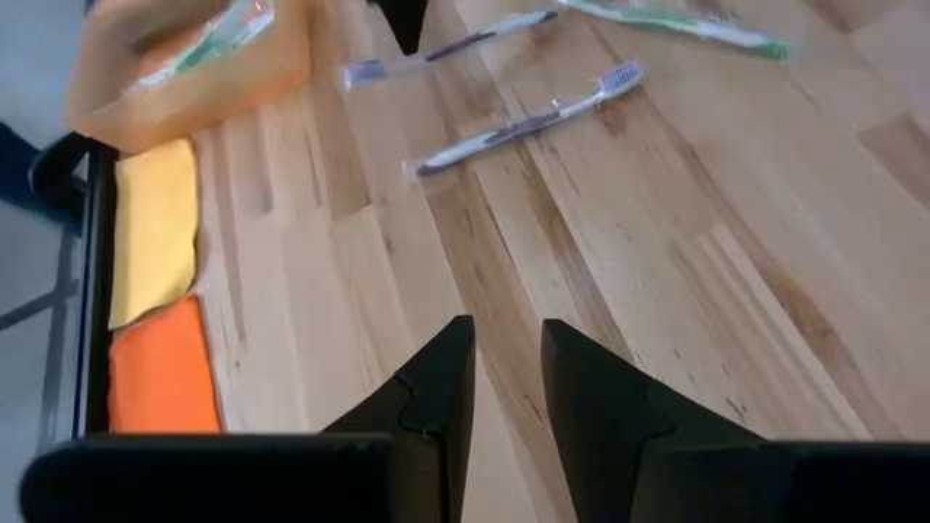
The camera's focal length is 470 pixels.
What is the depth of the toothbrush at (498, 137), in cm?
36.8
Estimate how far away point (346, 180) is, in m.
0.42
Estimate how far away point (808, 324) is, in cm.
26.4
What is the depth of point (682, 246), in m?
0.30
